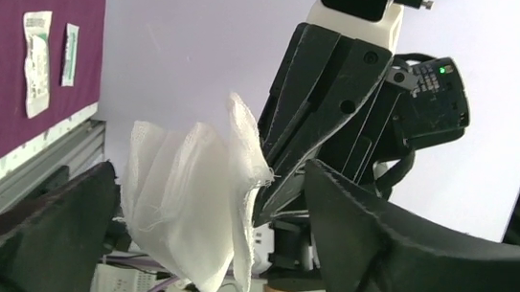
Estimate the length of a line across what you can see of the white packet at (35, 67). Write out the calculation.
Actual size ~ 13.1 cm
Opposite edges: (34, 116), (37, 12)
Size in pixels = sqrt((37 - 34)**2 + (116 - 12)**2) = 104 px
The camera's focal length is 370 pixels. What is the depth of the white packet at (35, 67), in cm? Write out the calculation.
Depth = focal length * actual size / size in pixels = 370 * 13.1 / 104 = 46.6 cm
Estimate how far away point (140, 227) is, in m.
0.116
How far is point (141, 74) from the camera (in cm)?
76.6
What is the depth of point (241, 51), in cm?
75.5
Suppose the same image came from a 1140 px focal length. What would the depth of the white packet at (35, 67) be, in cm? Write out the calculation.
Depth = focal length * actual size / size in pixels = 1140 * 13.1 / 104 = 143.6 cm
